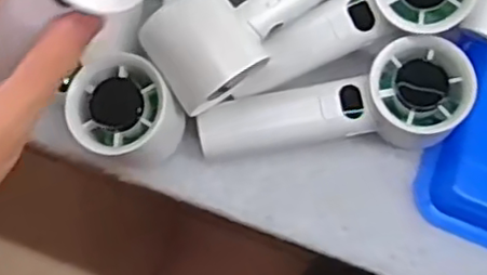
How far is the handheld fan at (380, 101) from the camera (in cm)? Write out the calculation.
Edge pixels: (197, 117), (476, 101)
Actual span ≈ 16.6 cm
Span in pixels = √((476 - 197)² + (117 - 101)²) = 279 px
Focal length ≈ 710 px
Distance = focal length · actual span / span in pixels = 710 · 16.6 / 279 = 42.2 cm
